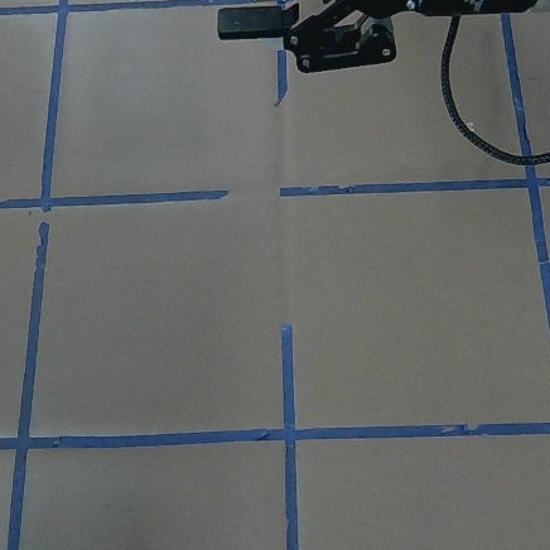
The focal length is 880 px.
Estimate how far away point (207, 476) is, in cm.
77.6
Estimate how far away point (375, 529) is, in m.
0.748
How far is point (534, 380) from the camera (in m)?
0.797
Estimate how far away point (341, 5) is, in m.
0.493
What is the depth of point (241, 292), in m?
0.840
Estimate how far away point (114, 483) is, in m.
0.776
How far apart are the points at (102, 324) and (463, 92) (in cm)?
43.4
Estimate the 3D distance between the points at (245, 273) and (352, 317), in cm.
11.2
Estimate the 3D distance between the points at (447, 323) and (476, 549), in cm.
19.7
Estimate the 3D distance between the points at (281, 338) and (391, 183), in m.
0.193
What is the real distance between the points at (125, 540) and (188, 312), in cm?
20.8
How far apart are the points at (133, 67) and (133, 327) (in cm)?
29.1
